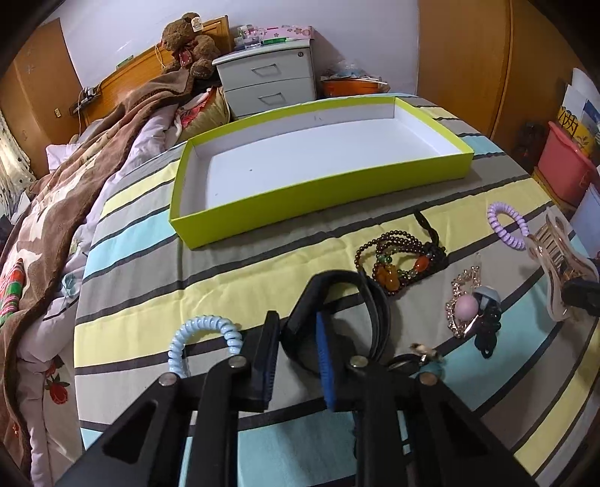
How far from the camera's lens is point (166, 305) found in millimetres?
149

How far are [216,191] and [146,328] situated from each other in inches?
5.44

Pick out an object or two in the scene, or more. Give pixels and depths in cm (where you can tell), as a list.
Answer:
- black strap (375, 311): 12.5 cm
- bed (262, 262): 15.8 cm
- dark beaded bracelet (401, 262)
- blue coil hair tie (204, 337)
- open lime-green box (318, 195): 16.0 cm

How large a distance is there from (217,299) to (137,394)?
97 millimetres

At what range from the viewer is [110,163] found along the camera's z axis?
504mm

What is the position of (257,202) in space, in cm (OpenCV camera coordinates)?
(-2.6, -3.7, 15.0)

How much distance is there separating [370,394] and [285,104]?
1053 millimetres

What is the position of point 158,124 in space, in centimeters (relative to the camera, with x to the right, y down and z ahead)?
(-44.7, -43.0, 55.5)

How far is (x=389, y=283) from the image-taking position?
13.0 centimetres

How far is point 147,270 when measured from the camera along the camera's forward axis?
16.9 cm

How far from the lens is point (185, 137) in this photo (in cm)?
65.6

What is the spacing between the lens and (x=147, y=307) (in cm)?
15.0

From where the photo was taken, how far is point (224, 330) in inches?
4.98

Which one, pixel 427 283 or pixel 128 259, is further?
pixel 128 259

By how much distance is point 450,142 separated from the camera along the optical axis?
183 millimetres

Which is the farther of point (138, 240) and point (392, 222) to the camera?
point (138, 240)

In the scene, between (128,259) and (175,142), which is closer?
(128,259)

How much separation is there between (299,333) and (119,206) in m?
0.29
